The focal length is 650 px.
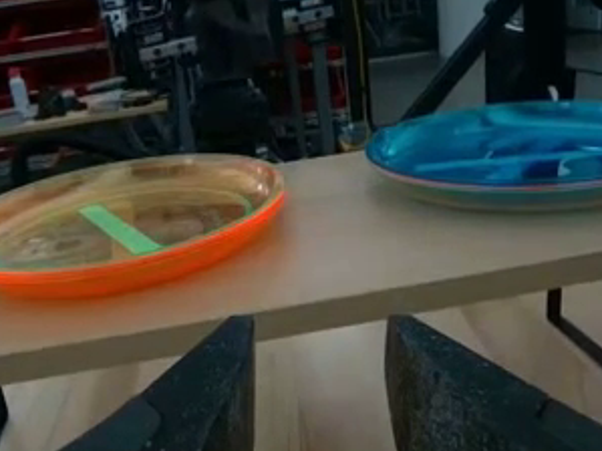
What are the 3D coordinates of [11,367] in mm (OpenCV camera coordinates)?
(-97, 48, 213)

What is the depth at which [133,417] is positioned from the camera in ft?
0.224

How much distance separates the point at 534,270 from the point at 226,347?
169mm

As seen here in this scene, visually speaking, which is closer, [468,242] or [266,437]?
[468,242]

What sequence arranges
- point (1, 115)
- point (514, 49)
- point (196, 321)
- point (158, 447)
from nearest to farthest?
point (158, 447)
point (196, 321)
point (514, 49)
point (1, 115)

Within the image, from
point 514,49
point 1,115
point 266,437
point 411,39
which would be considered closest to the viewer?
point 266,437

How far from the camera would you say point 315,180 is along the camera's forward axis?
0.353 meters

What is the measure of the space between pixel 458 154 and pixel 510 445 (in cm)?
30.4

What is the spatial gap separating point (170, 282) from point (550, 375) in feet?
0.874

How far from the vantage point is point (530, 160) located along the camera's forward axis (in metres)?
0.331

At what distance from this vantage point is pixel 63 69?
3633 millimetres

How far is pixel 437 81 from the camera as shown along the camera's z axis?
730mm

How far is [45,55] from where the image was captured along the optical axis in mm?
3551

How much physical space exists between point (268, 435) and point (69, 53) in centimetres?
363.5

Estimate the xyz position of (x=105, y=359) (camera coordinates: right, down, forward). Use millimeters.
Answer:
(-66, 46, 218)

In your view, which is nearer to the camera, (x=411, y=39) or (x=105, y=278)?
(x=105, y=278)

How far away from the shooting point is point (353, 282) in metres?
0.233

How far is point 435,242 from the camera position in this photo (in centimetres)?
25.7

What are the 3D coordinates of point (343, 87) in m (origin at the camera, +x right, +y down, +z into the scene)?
(0.244, -0.808, 3.866)

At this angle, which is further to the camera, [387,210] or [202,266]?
[387,210]

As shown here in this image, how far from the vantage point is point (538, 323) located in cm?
46.5

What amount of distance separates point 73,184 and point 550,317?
0.332 m

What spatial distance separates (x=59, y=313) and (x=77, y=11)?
3.985 metres
